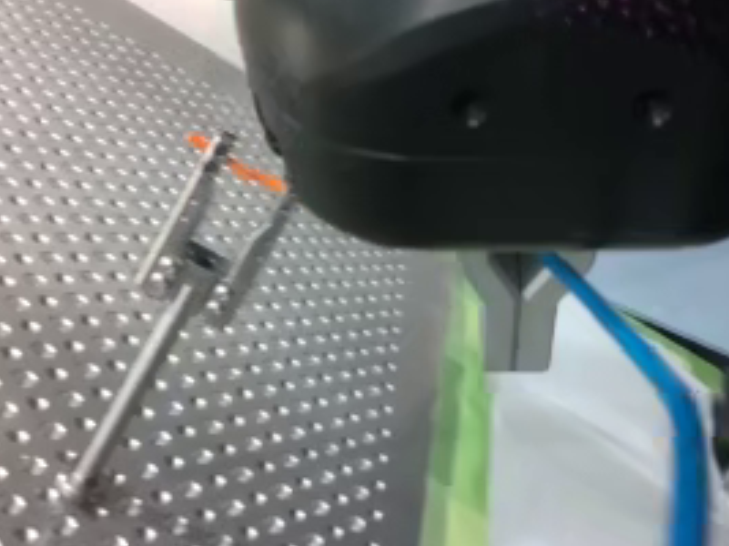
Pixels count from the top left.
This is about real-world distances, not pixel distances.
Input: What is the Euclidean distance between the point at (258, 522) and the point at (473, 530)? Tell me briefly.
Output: 12.8 centimetres or so.
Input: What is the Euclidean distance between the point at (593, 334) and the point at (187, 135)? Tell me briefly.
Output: 38.0 centimetres or so.
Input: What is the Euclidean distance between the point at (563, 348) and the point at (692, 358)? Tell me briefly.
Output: 22.4 centimetres or so.
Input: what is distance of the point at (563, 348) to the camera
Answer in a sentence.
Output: The depth is 66.8 centimetres.
